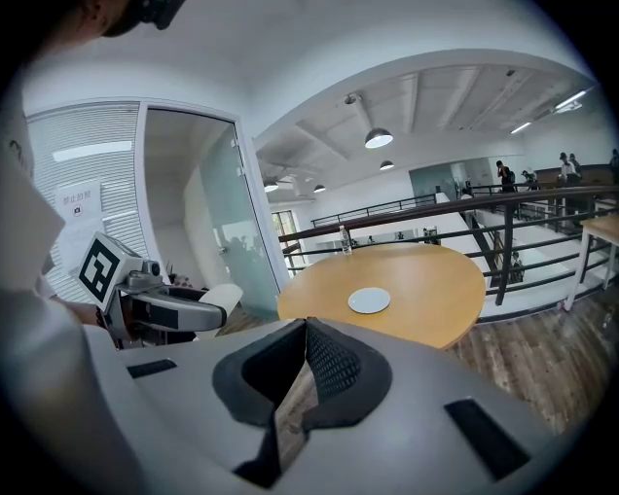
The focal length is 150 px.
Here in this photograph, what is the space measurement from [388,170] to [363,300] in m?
7.097

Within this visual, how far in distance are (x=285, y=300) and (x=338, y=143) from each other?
591.2cm

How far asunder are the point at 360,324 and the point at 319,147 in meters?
5.649

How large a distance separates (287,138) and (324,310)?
4552 mm

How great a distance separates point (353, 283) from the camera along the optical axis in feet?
2.225

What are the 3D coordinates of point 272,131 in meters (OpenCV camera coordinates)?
(-0.431, -1.328, 1.387)

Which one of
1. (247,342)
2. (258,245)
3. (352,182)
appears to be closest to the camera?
(247,342)

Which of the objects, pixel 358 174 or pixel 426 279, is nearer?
pixel 426 279

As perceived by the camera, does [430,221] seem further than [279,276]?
Yes

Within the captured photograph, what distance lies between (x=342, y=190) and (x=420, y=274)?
22.849 ft

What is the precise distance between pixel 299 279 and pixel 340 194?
678.2cm

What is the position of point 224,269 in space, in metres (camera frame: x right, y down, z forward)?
(-1.305, 0.351, 2.061)

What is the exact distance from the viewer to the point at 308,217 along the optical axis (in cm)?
758.0

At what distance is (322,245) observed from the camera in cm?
592.6

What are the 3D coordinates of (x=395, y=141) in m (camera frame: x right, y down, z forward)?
(3.634, -4.431, 4.798)

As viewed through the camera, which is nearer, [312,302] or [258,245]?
[312,302]

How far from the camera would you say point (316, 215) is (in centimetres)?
769.1

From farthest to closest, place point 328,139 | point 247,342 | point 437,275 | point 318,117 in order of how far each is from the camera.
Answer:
point 328,139 > point 318,117 > point 437,275 > point 247,342

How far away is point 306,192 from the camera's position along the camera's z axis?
16.657 feet

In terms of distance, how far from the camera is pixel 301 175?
15.923ft

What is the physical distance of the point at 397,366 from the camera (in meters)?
0.043

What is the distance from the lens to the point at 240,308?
7.239 ft

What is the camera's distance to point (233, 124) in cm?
121.9
